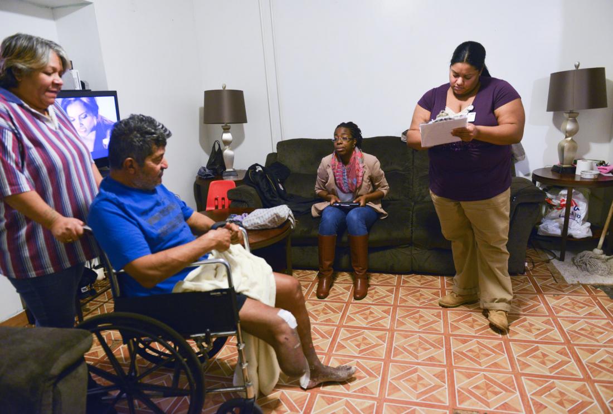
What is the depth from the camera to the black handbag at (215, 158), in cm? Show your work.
Opposite edges: (218, 140), (209, 170)
Physical size parallel to the image plane ≈ 27.9 cm
Apparent size = √((218 - 209)² + (170 - 140)²) = 31 px
Focal length ≈ 440 px
Depth = focal length × physical size / apparent size = 440 × 27.9 / 31 = 396.0 cm
